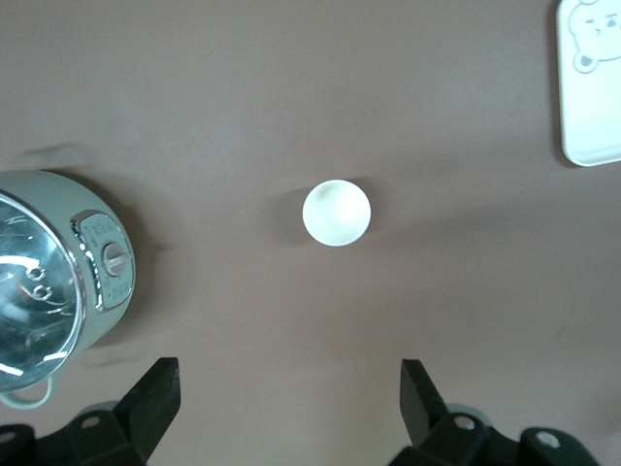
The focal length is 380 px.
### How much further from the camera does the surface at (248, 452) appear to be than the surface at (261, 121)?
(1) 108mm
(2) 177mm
1

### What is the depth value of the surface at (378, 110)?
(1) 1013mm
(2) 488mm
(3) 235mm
2

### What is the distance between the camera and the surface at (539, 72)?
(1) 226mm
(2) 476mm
2

